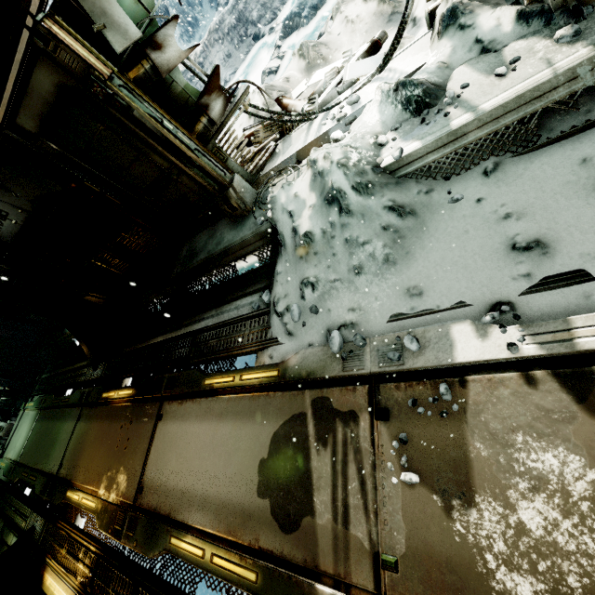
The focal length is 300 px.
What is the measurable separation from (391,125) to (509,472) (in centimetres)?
314

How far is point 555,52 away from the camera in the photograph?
2.23 m

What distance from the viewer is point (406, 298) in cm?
264

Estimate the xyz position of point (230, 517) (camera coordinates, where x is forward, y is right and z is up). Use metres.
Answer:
(2.96, -0.67, -2.19)

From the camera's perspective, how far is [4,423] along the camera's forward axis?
1020 centimetres

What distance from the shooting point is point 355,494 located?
230 cm

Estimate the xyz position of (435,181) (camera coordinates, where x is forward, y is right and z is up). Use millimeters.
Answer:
(2781, 1291, 1082)

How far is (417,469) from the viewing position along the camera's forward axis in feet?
6.90

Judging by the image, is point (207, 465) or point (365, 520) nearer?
point (365, 520)

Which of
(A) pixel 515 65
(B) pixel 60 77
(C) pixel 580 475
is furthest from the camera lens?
(B) pixel 60 77

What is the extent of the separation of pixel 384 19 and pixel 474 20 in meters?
3.00

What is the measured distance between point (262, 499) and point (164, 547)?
1536 mm

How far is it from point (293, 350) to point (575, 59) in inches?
129

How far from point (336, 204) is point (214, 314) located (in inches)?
106

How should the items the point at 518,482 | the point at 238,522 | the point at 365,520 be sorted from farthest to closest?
the point at 238,522 → the point at 365,520 → the point at 518,482

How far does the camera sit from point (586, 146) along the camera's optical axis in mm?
2154

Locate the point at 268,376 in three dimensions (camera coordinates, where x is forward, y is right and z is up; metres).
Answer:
(3.36, -0.33, -0.89)

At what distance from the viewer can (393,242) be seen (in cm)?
283

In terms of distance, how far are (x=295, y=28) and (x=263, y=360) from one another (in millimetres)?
11953

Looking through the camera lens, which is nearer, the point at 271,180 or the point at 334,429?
the point at 334,429

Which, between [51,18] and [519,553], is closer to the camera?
[519,553]

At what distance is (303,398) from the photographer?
9.77ft

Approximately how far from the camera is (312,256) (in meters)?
3.30
